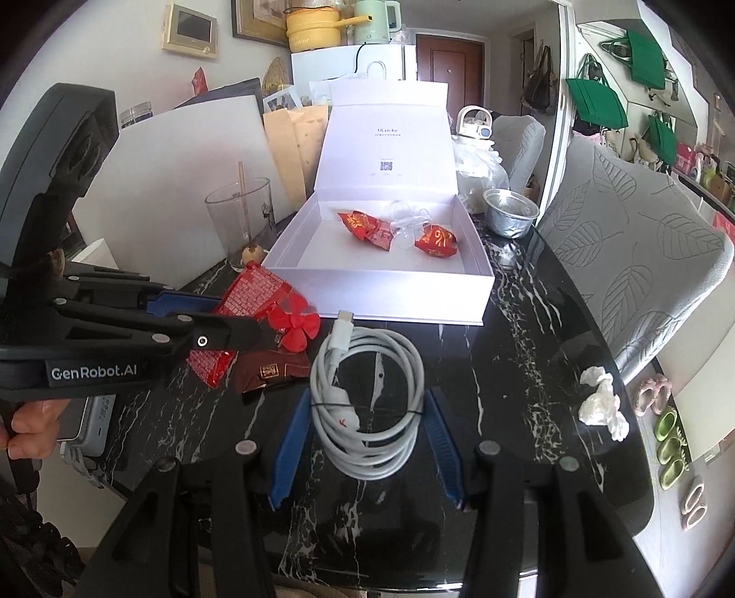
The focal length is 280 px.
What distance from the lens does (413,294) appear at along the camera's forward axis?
9.97 inches

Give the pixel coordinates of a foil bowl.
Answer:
[510,212]

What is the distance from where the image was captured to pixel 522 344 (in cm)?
24.8

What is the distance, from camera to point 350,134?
0.418 metres

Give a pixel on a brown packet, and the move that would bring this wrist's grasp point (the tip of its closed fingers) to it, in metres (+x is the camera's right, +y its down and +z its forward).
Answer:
(271, 370), offset (-0.080, 0.007, 0.096)

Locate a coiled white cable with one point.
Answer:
(368, 391)

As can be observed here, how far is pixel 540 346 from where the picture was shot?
0.245m

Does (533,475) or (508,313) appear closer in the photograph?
(533,475)

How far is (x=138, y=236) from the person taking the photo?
0.262m

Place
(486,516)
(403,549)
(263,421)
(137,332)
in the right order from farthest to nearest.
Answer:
1. (263,421)
2. (403,549)
3. (137,332)
4. (486,516)

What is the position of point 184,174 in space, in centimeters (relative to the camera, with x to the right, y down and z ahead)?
(-24.3, -19.5, 28.7)

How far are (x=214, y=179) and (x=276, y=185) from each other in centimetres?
12.7

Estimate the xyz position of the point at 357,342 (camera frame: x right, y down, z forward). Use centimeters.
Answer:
(-0.4, 1.2, 14.4)

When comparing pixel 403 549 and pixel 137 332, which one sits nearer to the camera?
pixel 137 332

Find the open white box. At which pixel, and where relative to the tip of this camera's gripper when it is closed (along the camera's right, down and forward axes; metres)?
(381, 295), offset (0.014, -0.058, 0.129)

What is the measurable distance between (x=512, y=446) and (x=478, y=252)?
0.197 metres

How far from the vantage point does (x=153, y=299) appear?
122 millimetres

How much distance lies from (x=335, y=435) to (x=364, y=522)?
9.9cm

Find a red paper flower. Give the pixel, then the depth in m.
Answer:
(296,324), 0.249 m

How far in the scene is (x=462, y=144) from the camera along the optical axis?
42.3 cm

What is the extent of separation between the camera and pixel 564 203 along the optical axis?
450mm

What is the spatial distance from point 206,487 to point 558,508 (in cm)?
9.5
